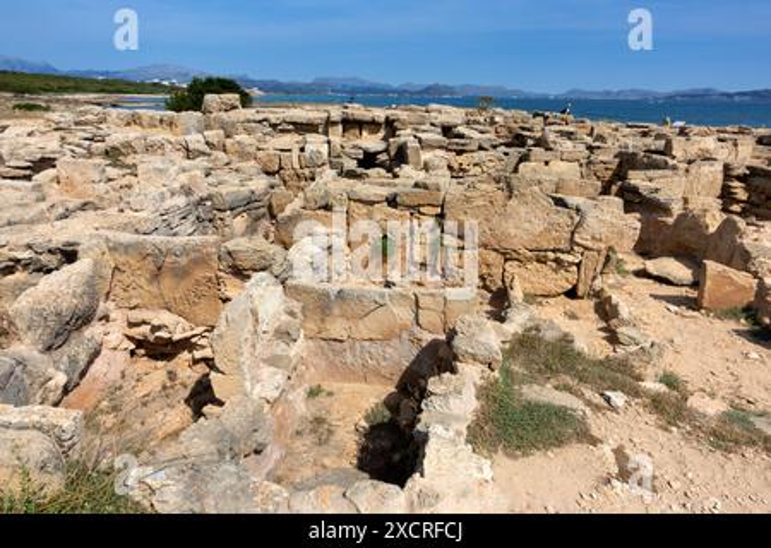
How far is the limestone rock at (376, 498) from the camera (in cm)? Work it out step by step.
Edge pixels: (345, 496), (406, 496)
Physical size ≈ 35.5 cm
Size in pixels = 406 - 345 = 61 px
Focal length ≈ 570 px
Distance = focal length * physical size / size in pixels = 570 * 35.5 / 61 = 331.7 cm
